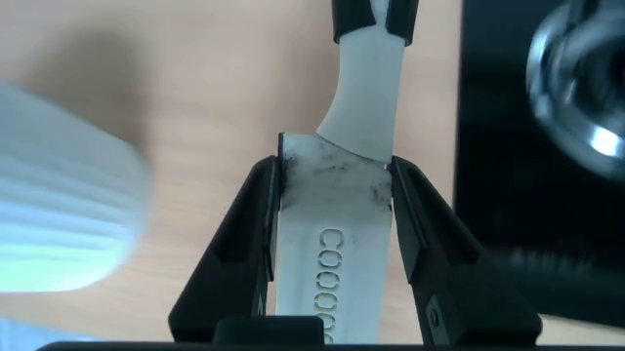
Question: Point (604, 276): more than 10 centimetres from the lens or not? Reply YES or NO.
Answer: YES

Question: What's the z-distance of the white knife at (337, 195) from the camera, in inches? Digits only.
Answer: 5.0

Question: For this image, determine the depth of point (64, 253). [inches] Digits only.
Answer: 9.9

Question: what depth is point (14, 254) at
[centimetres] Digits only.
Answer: 21.0

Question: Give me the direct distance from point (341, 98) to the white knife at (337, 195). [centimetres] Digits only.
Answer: 3.8

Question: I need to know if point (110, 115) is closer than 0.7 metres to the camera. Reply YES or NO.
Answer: YES

